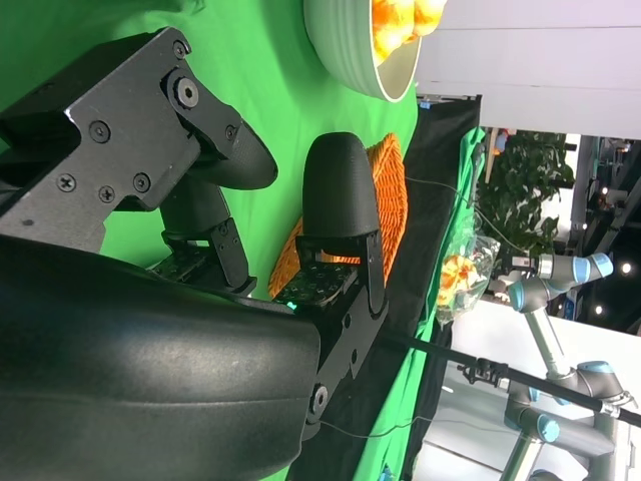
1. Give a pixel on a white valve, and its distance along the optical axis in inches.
I don't see any white valve in this image.
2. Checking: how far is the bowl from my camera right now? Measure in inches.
14.5 in
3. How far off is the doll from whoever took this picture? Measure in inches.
I can't answer that: there isn't a doll in the photo.
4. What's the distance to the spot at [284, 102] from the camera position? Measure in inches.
16.3 in
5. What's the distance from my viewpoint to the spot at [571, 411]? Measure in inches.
60.6 in
